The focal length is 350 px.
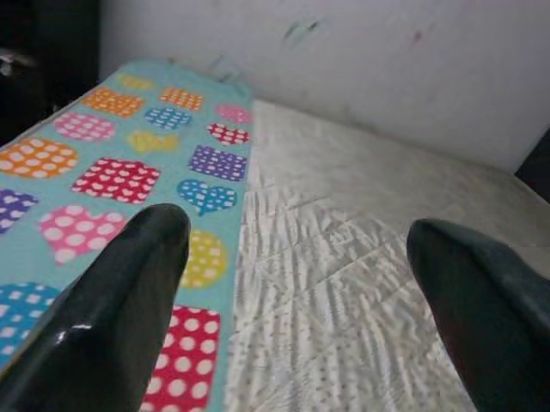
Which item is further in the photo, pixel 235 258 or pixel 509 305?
pixel 235 258

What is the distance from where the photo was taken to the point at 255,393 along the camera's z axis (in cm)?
42.2

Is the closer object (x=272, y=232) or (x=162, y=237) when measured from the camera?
(x=162, y=237)

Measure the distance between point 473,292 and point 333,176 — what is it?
924mm

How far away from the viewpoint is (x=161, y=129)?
0.883 m

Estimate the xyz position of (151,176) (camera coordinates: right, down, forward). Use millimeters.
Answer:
(-263, -60, 717)

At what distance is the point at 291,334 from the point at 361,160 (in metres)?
0.759

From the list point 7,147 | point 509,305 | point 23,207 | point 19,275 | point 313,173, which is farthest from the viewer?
point 313,173

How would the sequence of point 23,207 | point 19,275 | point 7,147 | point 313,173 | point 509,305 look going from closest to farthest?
point 509,305 < point 19,275 < point 23,207 < point 7,147 < point 313,173

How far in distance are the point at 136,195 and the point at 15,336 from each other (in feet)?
1.025

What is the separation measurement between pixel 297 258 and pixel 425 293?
22.04 inches

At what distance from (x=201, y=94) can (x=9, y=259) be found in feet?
2.661

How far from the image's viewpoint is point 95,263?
0.226 feet

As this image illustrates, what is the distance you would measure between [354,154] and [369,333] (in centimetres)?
73.4

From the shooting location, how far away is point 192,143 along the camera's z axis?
2.893 ft

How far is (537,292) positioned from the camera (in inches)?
2.42

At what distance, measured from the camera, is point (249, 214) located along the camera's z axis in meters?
0.716

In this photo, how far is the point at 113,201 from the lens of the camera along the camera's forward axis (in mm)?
623

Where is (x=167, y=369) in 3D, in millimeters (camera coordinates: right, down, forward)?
(-133, 193, 411)

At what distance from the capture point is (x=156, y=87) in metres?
1.079

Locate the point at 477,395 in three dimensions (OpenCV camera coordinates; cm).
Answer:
(4.0, 3.8, 7.1)

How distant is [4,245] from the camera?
0.485 m

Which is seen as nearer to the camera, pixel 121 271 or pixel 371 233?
pixel 121 271
